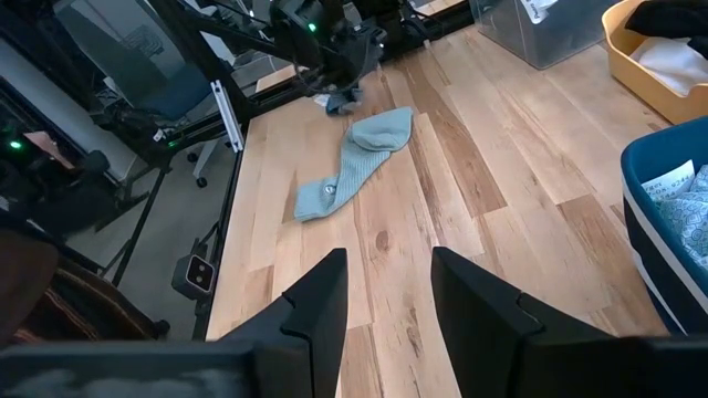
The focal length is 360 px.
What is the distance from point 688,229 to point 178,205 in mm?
2539

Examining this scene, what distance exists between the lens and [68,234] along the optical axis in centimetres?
262.9

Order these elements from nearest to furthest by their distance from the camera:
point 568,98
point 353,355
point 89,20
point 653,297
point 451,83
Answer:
point 653,297 < point 353,355 < point 568,98 < point 451,83 < point 89,20

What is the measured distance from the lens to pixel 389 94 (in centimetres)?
65.9

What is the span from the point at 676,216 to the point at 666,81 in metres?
0.271

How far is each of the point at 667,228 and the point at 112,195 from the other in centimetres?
316.5

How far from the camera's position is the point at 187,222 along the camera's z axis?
216.3 centimetres

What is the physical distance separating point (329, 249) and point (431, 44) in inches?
19.06

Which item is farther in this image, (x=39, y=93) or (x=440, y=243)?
(x=39, y=93)

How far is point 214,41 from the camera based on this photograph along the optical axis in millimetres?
699

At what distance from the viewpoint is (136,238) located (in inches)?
89.84

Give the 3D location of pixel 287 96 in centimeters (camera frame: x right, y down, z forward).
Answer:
(-16.0, -22.7, 79.0)

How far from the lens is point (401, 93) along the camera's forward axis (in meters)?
0.647

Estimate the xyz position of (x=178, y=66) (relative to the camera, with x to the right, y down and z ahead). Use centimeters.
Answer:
(-123.0, -90.1, 241.3)

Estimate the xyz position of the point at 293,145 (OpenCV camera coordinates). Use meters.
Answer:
(-0.123, -0.101, 0.671)

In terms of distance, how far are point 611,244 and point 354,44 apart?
0.425 metres

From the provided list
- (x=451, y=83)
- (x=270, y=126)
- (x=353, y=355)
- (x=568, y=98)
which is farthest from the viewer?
(x=270, y=126)

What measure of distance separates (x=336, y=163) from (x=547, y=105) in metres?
0.318

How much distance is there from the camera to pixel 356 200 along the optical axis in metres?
0.512

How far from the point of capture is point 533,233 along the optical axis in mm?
378

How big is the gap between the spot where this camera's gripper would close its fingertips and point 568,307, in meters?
0.286

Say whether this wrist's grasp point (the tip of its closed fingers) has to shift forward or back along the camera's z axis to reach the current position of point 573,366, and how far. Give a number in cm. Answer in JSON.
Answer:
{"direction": "back", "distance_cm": 6.3}

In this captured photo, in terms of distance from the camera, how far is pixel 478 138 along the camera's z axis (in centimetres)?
49.9

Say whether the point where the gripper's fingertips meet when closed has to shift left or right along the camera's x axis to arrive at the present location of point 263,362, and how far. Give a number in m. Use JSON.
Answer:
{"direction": "left", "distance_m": 0.021}

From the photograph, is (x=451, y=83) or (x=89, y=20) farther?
(x=89, y=20)

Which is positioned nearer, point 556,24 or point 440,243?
point 440,243

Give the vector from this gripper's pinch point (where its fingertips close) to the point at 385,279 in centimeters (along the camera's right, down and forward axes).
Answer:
(1.9, 7.3, 30.3)
